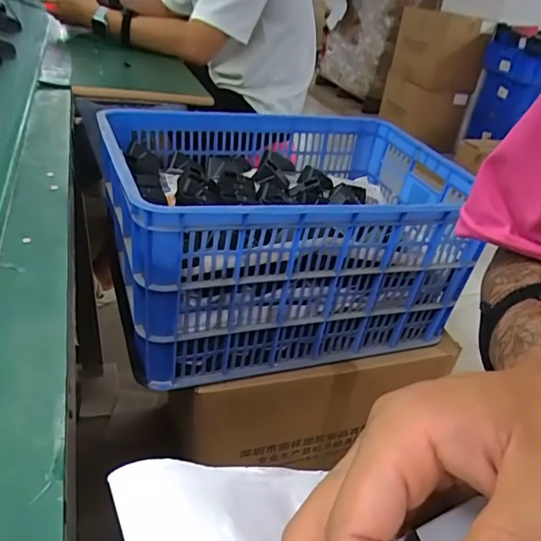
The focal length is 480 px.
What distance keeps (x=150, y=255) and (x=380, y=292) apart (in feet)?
1.24

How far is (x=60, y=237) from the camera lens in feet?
1.38

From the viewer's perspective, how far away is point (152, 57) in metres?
1.21

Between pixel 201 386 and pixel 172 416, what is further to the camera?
pixel 172 416

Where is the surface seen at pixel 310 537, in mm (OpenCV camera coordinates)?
(13, 86, 151)

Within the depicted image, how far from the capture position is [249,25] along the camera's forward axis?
1.30 meters

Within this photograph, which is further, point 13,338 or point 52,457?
point 13,338

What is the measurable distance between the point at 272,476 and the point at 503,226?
22.3cm

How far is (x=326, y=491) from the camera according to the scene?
0.530 ft

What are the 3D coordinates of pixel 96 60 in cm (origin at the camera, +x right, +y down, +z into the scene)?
(-37.8, -45.6, 107.4)

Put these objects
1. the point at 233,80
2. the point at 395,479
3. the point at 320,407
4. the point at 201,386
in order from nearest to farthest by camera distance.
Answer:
the point at 395,479 < the point at 201,386 < the point at 320,407 < the point at 233,80

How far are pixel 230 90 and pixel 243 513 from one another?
1394mm

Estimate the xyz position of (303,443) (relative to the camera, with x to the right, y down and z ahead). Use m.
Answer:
(0.061, 0.318, 0.865)

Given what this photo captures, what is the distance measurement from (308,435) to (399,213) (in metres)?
0.44

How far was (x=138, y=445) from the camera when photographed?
1.04 meters

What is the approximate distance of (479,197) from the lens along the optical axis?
1.099 ft

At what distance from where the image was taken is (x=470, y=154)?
249.7 centimetres

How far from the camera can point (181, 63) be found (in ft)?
4.05

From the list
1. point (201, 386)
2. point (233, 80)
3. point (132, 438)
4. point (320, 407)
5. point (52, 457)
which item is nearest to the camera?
point (52, 457)

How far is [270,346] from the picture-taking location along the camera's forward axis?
756 mm

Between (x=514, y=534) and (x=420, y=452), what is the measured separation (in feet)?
0.10

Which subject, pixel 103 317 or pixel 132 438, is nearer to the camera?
pixel 132 438

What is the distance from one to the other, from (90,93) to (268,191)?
0.36 metres
